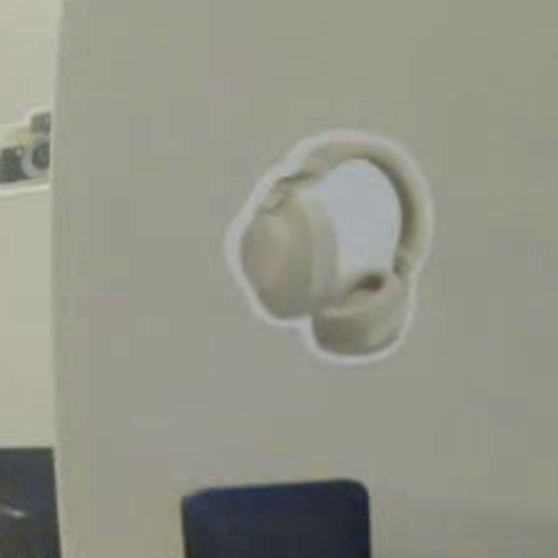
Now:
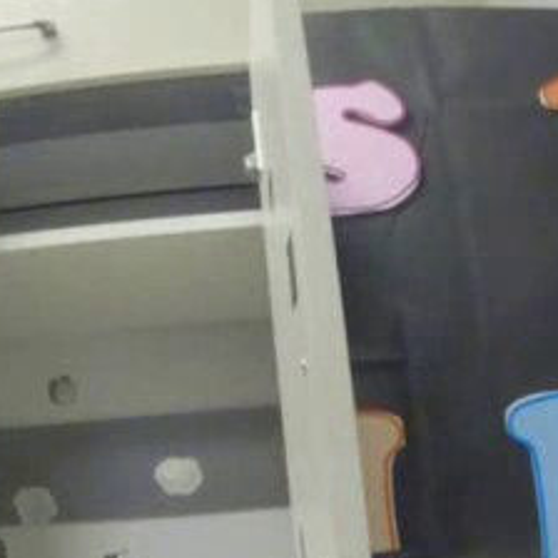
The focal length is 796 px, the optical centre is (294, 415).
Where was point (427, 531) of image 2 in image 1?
out of view
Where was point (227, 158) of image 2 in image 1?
out of view
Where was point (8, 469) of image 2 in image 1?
hidden
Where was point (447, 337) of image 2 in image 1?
out of view
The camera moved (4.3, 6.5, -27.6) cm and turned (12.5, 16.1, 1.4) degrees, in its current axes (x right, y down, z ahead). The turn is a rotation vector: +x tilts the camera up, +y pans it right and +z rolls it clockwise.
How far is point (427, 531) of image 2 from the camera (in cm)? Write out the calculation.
In image 1: out of view, so can't triangulate
Depth by eye: about 92.4 cm
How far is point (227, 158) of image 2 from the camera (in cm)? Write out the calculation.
In image 1: out of view, so can't triangulate
Depth by eye: about 77.3 cm
